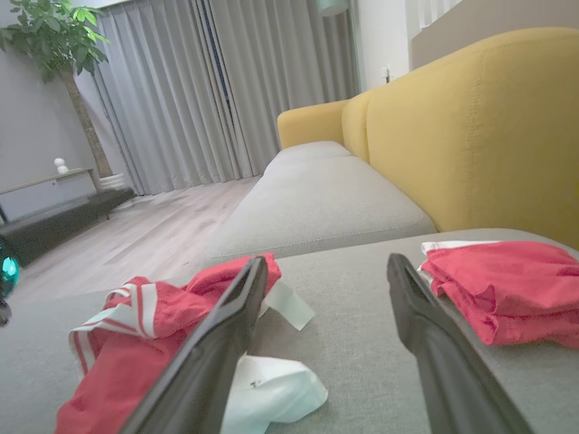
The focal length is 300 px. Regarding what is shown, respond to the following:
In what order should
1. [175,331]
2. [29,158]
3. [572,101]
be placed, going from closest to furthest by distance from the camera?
[175,331]
[572,101]
[29,158]

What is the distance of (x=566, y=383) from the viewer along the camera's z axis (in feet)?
0.60

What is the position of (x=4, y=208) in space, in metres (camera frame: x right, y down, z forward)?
(-1.846, -0.050, 2.065)

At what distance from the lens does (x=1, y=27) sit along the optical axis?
269.7 centimetres

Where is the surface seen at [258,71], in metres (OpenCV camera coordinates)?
(-0.345, -1.661, 3.575)

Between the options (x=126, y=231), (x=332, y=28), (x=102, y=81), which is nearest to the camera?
(x=126, y=231)

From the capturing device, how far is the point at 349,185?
3.013ft

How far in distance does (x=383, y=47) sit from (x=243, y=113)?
197.3 centimetres

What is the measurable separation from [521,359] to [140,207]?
3.57 meters

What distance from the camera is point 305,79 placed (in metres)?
3.56

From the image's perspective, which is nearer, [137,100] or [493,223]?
[493,223]

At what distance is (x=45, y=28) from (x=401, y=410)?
3677mm

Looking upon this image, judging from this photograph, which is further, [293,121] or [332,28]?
[332,28]

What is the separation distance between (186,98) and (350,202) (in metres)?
3.54

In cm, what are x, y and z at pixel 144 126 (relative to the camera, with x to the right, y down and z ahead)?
(-174.0, -108.9, 386.3)

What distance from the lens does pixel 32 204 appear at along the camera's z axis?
227.7 cm

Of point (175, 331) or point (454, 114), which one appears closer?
point (175, 331)

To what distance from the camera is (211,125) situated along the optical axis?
12.424 feet

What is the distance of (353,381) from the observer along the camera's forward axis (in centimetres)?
22.4

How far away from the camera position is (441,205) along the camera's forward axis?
2.126ft

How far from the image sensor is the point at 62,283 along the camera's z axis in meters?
1.69

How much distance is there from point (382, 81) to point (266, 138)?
1764 mm

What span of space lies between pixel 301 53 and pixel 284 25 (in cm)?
33.2
